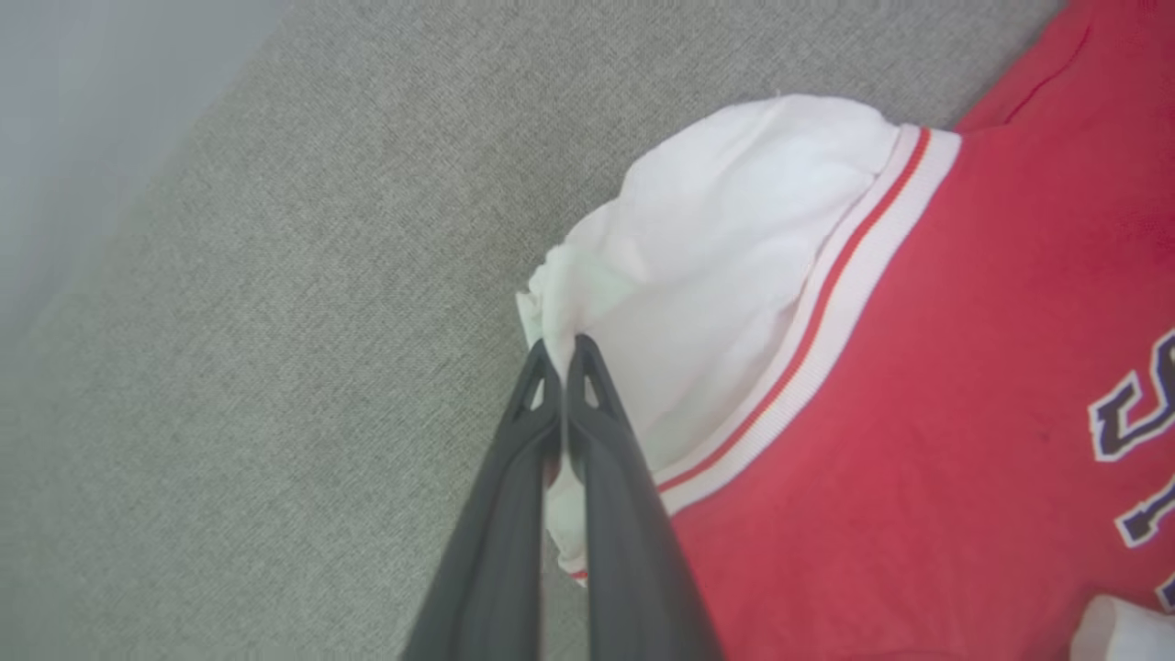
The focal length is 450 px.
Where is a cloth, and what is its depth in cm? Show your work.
Location: (671, 278)
Opposite edges: (635, 163), (792, 316)
Apparent size = sqrt((792 - 635)^2 + (316 - 163)^2) = 219 px
Physical size ≈ 6.7 cm
Distance = focal length * physical size / apparent size = 450 * 6.7 / 219 = 13.8 cm
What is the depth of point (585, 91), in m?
0.15
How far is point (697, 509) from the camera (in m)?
0.14
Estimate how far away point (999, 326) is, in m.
0.14
